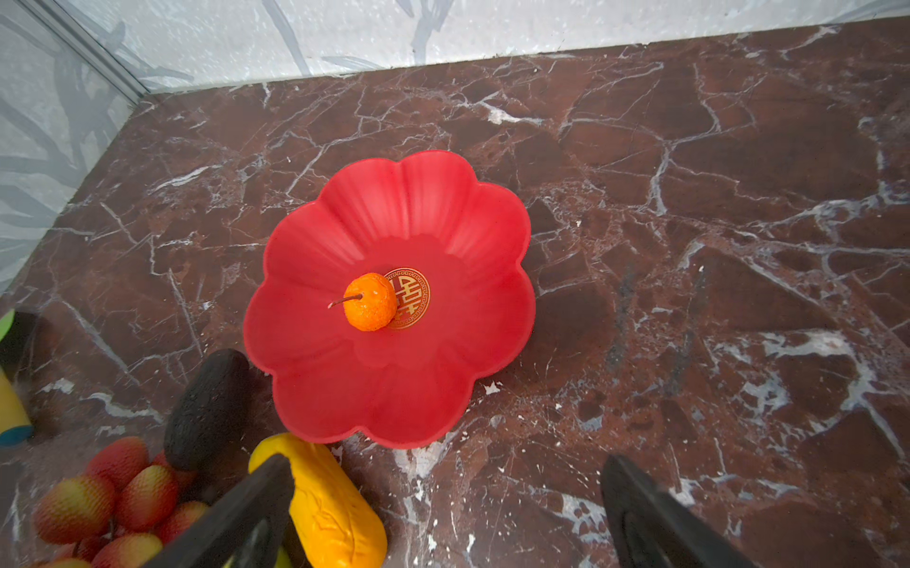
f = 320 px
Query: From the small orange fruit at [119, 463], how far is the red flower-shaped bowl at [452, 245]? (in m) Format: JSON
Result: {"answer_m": 0.316}
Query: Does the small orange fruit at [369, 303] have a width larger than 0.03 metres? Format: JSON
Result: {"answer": true}
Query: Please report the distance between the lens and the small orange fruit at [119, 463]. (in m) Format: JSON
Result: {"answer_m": 0.247}
